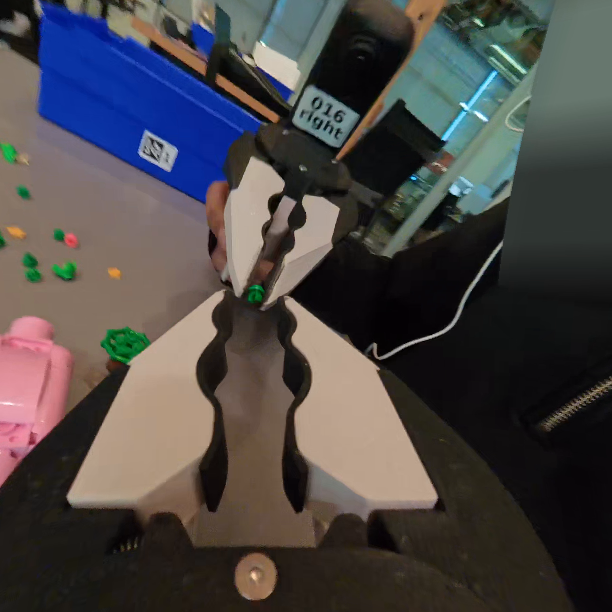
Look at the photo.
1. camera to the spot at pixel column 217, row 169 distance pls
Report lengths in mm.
451
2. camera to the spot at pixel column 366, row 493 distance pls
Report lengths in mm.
64
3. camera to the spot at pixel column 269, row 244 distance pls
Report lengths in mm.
251
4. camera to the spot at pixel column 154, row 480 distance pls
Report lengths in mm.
61
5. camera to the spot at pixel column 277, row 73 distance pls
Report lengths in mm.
2398
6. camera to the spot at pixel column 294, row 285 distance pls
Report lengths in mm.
180
